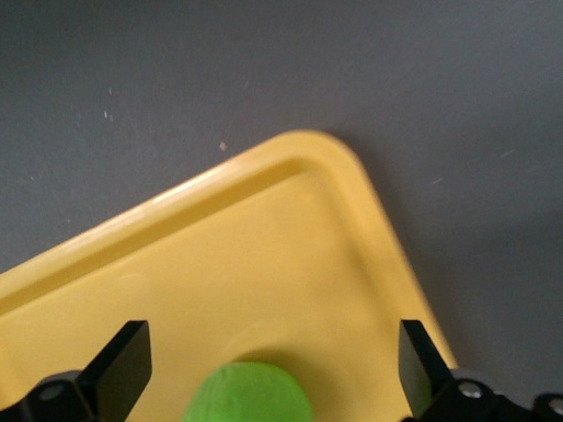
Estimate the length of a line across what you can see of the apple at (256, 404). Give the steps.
Actual span ≈ 6.6 cm
Edges: (188, 404), (309, 404)
Apparent span = 309 - 188 = 121 px
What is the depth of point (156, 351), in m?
0.284
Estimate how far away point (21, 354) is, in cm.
29.7
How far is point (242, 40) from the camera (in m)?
0.263
